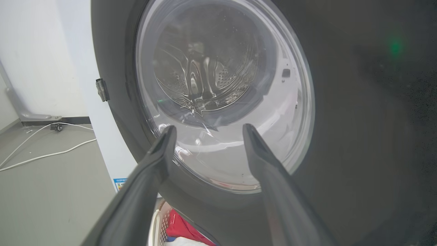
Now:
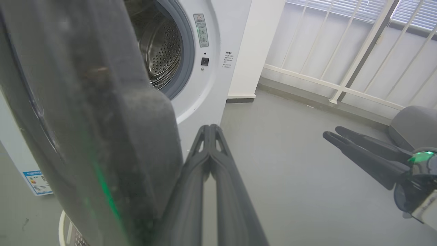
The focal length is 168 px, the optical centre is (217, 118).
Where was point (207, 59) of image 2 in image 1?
[290, 71]
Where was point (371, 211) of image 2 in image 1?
out of view
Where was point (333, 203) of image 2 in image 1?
out of view
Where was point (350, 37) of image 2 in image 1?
out of view
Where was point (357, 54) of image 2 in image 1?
out of view
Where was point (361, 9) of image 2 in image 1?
out of view
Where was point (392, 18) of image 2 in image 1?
out of view
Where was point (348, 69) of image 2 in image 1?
out of view
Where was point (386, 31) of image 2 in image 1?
out of view
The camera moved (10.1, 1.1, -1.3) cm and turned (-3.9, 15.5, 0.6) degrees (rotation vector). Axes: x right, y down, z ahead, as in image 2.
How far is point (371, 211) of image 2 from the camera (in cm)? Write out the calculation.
Match in image 1: out of view, so can't triangulate
Depth: about 73.9 cm
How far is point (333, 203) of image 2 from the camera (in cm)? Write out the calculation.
Match in image 1: out of view, so can't triangulate
Depth: about 74.6 cm
